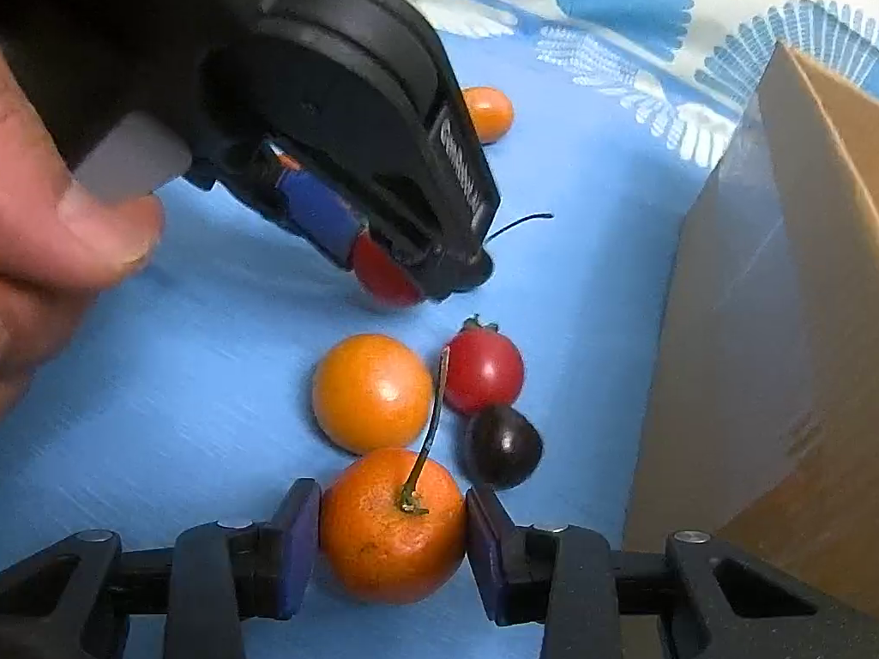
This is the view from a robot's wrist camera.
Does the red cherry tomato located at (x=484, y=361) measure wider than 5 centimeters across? No
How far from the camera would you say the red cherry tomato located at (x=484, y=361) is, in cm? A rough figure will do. 23
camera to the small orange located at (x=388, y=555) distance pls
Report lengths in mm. 121
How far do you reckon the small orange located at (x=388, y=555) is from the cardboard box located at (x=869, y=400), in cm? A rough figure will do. 11
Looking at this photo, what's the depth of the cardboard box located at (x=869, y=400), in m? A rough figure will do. 0.11
